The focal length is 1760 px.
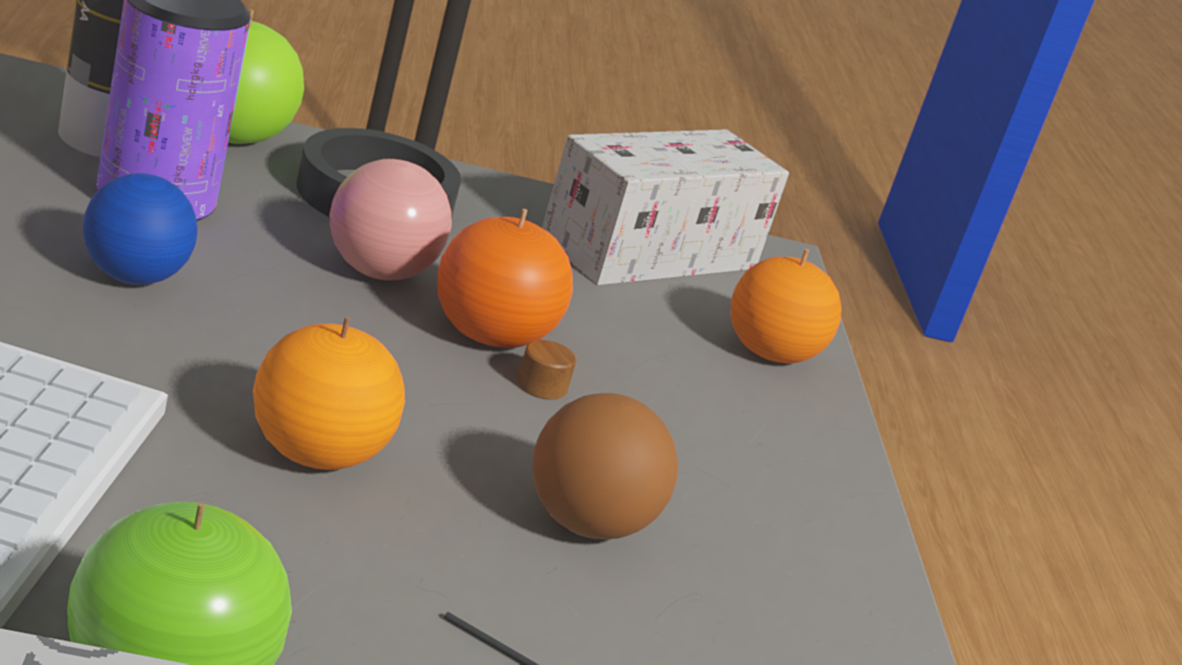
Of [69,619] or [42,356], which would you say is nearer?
[69,619]

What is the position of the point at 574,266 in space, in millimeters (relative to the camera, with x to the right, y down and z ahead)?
(-10, -40, 1062)

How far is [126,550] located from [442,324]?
0.363 m

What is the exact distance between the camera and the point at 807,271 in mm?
999

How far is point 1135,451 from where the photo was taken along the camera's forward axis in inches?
98.70

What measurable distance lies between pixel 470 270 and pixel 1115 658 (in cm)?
135.1

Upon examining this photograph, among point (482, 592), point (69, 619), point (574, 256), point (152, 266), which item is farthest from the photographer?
point (574, 256)

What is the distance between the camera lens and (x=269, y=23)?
3.089 metres

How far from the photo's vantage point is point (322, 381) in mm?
765

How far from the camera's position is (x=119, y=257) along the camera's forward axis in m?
0.872

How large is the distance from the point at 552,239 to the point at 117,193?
0.734 ft

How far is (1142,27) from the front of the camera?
4895 millimetres

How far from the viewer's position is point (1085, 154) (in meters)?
3.698

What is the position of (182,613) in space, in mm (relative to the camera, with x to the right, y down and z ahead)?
(-139, 95, 597)

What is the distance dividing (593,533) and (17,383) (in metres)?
0.261

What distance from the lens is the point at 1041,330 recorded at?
2.803 m

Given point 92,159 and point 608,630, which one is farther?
point 92,159
